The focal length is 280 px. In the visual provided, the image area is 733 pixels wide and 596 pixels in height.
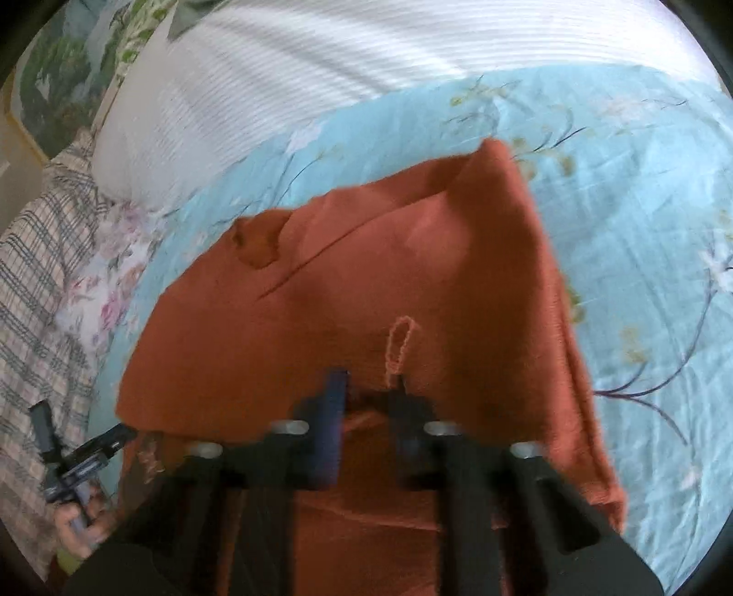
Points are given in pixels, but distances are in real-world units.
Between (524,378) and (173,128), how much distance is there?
59.2cm

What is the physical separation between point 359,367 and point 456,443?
0.264ft

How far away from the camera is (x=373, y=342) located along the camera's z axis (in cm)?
15.1

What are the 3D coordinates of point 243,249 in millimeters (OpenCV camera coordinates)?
(-123, -56, 274)

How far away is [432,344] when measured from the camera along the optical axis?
13.3 centimetres

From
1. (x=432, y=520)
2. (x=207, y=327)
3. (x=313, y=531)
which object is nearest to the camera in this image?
(x=432, y=520)

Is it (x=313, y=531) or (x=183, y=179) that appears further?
(x=183, y=179)

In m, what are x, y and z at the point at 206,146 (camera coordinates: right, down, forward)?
(-0.279, -0.281, 0.395)

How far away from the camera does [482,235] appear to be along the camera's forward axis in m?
0.142

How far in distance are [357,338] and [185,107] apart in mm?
485

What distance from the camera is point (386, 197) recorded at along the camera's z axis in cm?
19.9

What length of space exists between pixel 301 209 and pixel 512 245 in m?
0.168

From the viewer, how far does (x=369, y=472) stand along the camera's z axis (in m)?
0.111

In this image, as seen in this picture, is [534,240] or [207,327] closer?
[534,240]

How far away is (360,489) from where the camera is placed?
10.7 centimetres

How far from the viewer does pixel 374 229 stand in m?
0.181

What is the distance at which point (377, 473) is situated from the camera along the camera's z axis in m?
0.109

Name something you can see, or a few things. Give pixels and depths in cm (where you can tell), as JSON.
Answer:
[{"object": "checked fabric", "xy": [32, 294]}, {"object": "landscape painting", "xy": [51, 78]}, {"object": "white ribbed pillow", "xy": [321, 69], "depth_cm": 28.1}, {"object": "rust-orange sweater", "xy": [412, 284], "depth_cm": 15.5}]
